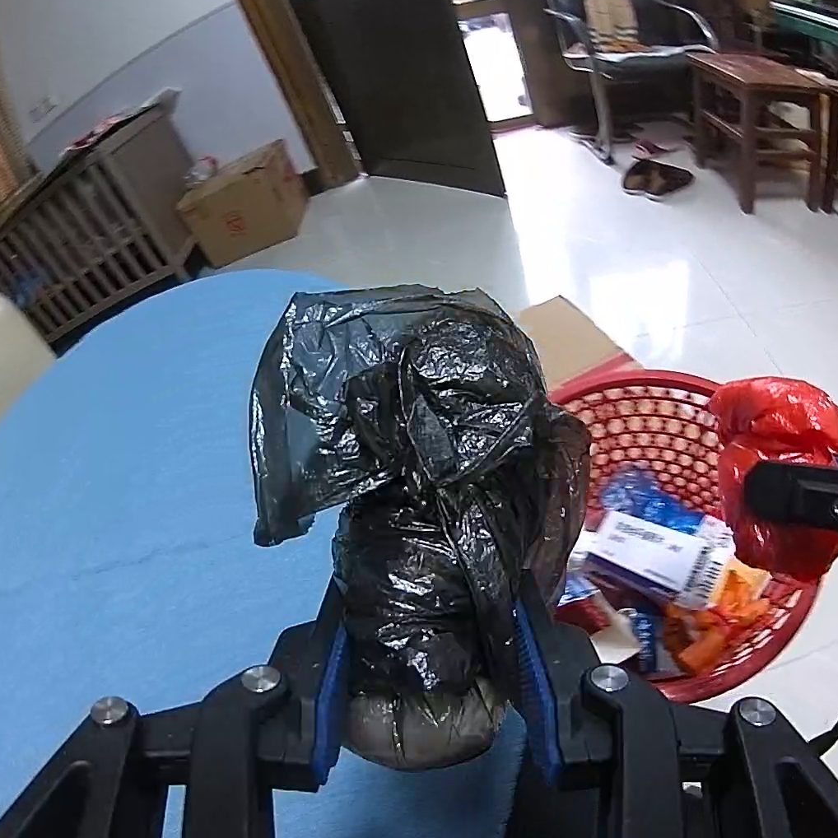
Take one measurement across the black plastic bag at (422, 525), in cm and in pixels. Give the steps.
Actual size ≈ 7.4 cm
Edge pixels: (254, 533), (582, 518)
Apparent size = √((582 − 254)² + (533 − 518)²) = 328 px
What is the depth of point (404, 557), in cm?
9.5
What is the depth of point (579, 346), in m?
0.561
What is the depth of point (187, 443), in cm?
38.8
